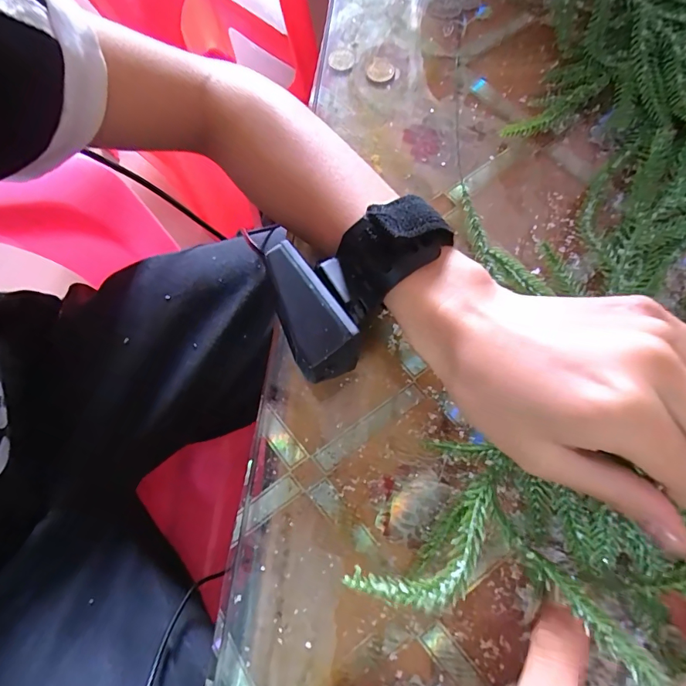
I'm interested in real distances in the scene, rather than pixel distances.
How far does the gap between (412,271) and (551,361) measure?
71 mm

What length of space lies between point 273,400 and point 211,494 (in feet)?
0.81

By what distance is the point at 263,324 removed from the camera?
362 millimetres

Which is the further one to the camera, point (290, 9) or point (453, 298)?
point (290, 9)

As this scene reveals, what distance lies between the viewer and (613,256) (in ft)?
0.78

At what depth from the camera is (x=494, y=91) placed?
28.5 centimetres

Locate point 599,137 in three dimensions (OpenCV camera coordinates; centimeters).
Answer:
(16.4, -13.2, 27.9)

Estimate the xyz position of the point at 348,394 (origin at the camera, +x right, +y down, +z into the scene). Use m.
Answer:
(0.003, 0.028, 0.234)

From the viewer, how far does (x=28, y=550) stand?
322 millimetres

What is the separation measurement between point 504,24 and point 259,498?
354 mm

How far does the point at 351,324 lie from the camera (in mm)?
198

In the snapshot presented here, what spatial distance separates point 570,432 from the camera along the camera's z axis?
0.14m

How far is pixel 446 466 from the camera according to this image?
0.22 metres

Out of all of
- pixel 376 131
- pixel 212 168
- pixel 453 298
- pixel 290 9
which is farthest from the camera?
pixel 212 168

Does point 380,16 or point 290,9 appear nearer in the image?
point 380,16

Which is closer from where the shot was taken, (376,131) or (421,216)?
(421,216)

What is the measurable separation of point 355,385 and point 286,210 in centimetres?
10.4

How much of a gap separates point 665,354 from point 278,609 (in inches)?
7.71

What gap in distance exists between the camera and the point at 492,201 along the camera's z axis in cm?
27.1

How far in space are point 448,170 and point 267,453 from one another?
202 millimetres

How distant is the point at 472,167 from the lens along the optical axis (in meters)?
0.27

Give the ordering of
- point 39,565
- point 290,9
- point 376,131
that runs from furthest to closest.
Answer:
1. point 290,9
2. point 39,565
3. point 376,131

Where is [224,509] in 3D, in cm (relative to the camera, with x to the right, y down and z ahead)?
(-12.0, 16.8, 44.0)
